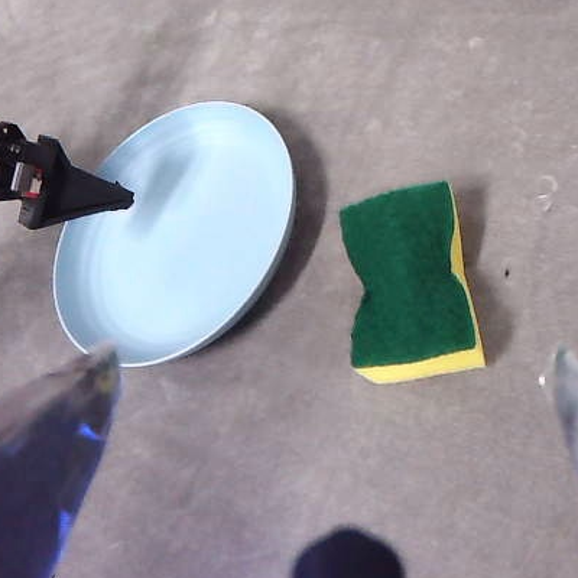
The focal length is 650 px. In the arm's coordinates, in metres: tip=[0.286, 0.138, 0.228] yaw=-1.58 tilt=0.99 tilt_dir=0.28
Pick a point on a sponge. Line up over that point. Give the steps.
Sponge: at (411, 278)
Spot straight below the gripper: (520, 523)
Error right in the image ≈ -0.034 m
Error up in the image ≈ 0.117 m
Image right, in the arm's axes = (cos(yaw), sin(yaw)) = (cos(-1.58), sin(-1.58)) = (-0.009, -1.000)
Image up, in the arm's axes = (-sin(yaw), cos(yaw)) = (1.000, -0.009)
Move = error right × image right + error up × image up = -0.034 × (-0.009, -1.000) + 0.117 × (1.000, -0.009) = (0.117, 0.033) m
Target = tip + move = (0.286, 0.138) + (0.117, 0.033) = (0.403, 0.171) m
Length of the move = √(0.117² + 0.033²) = 0.122 m
Already lined up (within 0.02 m)? 0.122 ≥ 0.02, so no
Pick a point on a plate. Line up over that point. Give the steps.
Plate: at (177, 239)
Spot straight below the gripper: (520, 523)
Error right in the image ≈ -0.216 m
Error up in the image ≈ 0.200 m
Image right, in the arm's axes = (cos(yaw), sin(yaw)) = (cos(-1.58), sin(-1.58)) = (-0.009, -1.000)
Image up, in the arm's axes = (-sin(yaw), cos(yaw)) = (1.000, -0.009)
Move = error right × image right + error up × image up = -0.216 × (-0.009, -1.000) + 0.200 × (1.000, -0.009) = (0.202, 0.214) m
Target = tip + move = (0.286, 0.138) + (0.202, 0.214) = (0.488, 0.352) m
Length of the move = √(0.202² + 0.214²) = 0.294 m
Already lined up (within 0.02 m)? 0.294 ≥ 0.02, so no
